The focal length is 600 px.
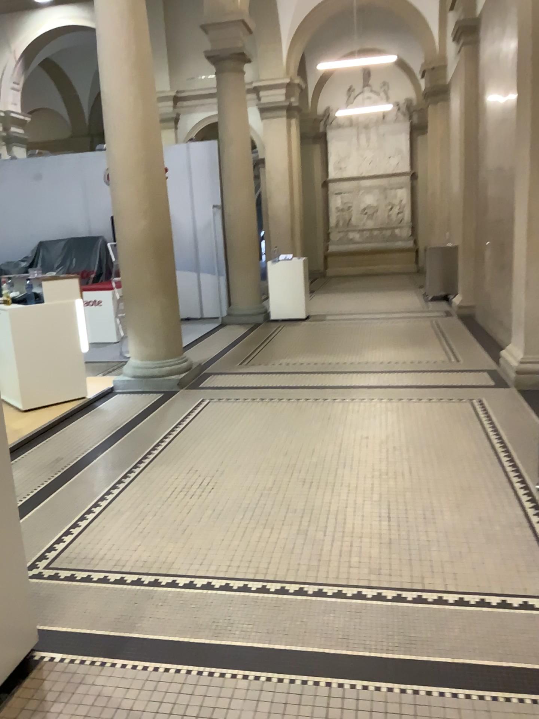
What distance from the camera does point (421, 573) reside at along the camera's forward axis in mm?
2562

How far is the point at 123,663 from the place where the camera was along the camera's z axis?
213 centimetres

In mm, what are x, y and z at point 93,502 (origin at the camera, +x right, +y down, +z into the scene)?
(-1008, 867, 3432)

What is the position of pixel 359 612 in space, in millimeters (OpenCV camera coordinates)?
(355, 1016, 2332)

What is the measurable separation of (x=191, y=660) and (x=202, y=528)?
3.21ft

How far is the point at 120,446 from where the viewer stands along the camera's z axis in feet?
14.3

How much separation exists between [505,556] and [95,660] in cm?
176

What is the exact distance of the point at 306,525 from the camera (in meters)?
3.05

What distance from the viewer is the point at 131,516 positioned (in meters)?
3.25

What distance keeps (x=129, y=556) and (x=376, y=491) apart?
1401mm

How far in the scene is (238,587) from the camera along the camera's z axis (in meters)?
2.54

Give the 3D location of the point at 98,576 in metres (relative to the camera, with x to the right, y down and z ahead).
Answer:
(-0.76, 1.00, 2.67)

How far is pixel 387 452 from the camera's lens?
3.96 metres

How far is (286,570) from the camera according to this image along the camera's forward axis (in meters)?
2.65

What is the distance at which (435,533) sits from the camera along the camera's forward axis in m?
2.89

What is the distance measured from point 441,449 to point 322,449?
78 cm

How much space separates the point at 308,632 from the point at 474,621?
0.62 meters
